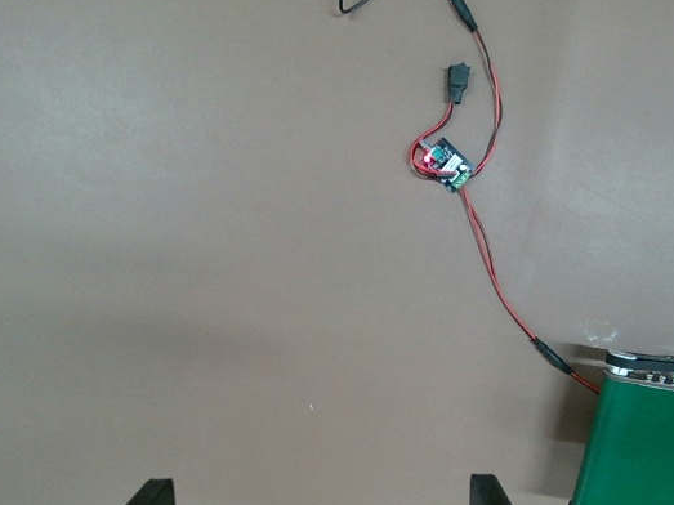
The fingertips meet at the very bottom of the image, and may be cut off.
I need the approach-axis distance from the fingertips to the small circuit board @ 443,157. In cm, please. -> around 37.5 centimeters
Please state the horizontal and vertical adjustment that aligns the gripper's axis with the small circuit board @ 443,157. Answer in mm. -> right: 100 millimeters / up: 178 millimeters
